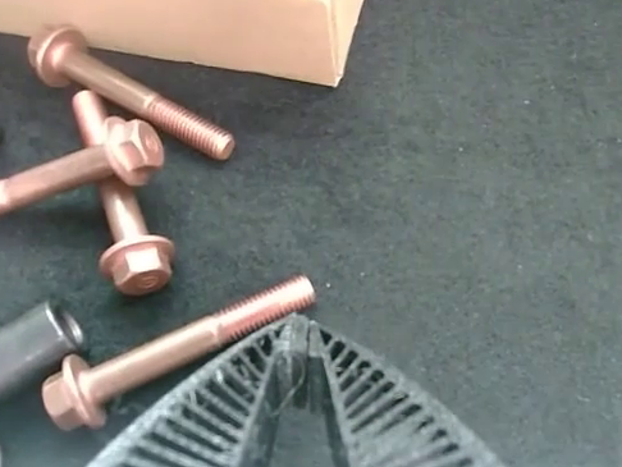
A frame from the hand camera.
Query: is the camera less than 0.07 m away from the spot at pixel (x=350, y=360)
(yes/no)
Result: No.
Query: is the camera less than 0.11 m away from the bolt at (x=182, y=346)
(yes/no)
Result: No.
Query: is the camera less than 0.42 m away from the spot at pixel (x=475, y=158)
(yes/no)
Result: Yes.
Query: is the camera less than 0.5 m away from the spot at pixel (x=18, y=72)
(yes/no)
Result: Yes.
Query: is the camera less than 0.5 m away from the spot at pixel (x=585, y=51)
(yes/no)
Result: Yes.
Query: is the camera less than 0.15 m away from the spot at pixel (x=289, y=102)
(yes/no)
Result: No.
Query: distance camera the spot at pixel (x=370, y=18)
I need it in meters.
Result: 0.212
